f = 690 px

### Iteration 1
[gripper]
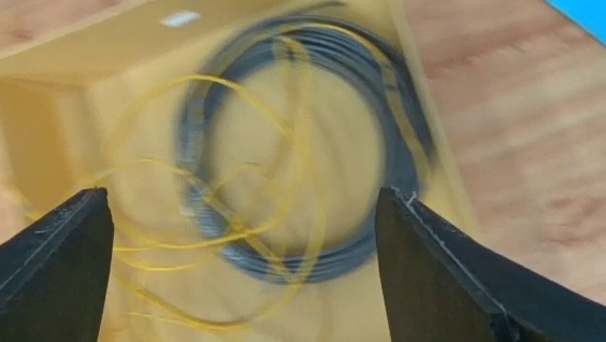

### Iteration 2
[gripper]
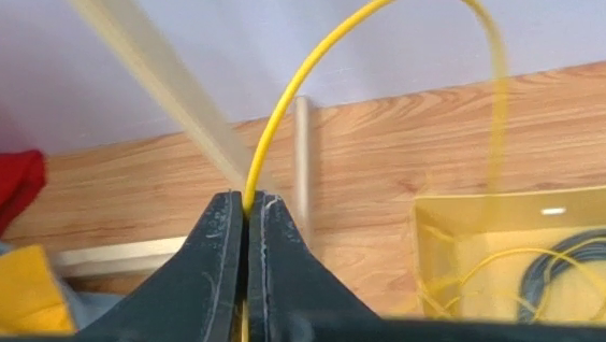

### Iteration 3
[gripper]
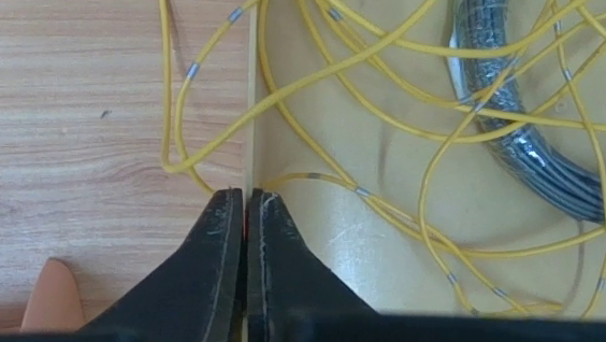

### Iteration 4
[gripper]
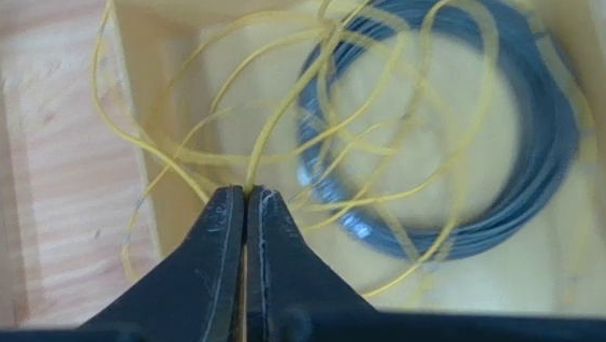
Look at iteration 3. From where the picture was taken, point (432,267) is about 8.1 inches away.
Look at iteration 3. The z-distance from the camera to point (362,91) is 7.8 inches.
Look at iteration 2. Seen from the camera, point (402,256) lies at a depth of 21.5 inches.
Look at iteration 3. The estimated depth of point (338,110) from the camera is 7.8 inches.
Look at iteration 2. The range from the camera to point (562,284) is 19.7 inches.
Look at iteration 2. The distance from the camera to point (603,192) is 18.1 inches.
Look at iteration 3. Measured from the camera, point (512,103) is 7.8 inches away.
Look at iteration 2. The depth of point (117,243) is 24.9 inches.
